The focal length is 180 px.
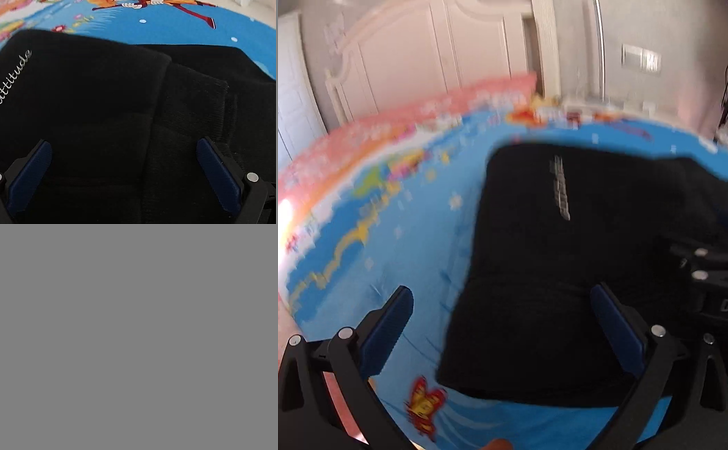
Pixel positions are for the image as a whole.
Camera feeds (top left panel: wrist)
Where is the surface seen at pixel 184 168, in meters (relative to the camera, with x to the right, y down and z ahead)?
(0.031, 0.037, 0.107)

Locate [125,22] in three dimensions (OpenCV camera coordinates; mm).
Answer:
(-21, -156, 277)

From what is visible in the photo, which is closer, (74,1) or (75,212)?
(75,212)

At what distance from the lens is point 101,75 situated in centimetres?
13.8

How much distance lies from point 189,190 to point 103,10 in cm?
35.4

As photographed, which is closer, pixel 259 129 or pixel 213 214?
pixel 213 214

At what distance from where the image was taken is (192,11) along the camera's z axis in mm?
310

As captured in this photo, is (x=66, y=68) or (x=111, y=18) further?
(x=111, y=18)

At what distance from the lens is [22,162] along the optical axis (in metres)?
0.075

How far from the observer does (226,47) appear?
0.186m

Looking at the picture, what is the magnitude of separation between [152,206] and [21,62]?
0.175 m

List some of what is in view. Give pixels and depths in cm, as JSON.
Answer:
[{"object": "pants", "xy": [95, 102], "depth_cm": 13.0}, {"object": "white bedside table", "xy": [222, 2], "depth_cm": 46.4}]

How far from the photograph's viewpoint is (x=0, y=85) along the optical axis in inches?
5.26

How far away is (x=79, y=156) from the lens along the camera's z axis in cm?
11.1

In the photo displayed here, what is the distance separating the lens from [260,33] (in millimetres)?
276

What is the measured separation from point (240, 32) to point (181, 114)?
270 mm

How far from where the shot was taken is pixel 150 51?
0.147 m

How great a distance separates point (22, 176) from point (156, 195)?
7.6 cm
